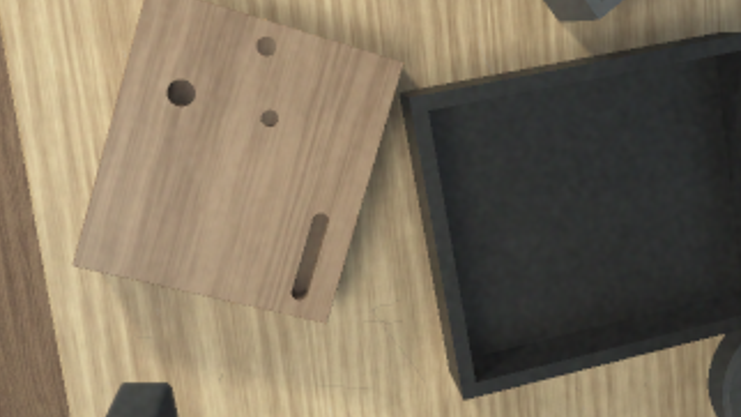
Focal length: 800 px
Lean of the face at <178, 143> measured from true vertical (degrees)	90
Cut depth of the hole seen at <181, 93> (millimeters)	14
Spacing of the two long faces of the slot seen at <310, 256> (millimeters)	8
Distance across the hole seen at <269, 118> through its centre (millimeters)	8
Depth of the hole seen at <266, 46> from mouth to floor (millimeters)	5
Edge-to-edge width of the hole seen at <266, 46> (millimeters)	9
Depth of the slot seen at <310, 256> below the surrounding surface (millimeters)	13
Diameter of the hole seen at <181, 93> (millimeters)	13
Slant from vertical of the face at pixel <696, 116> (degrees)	90
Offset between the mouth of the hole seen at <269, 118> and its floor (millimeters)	6
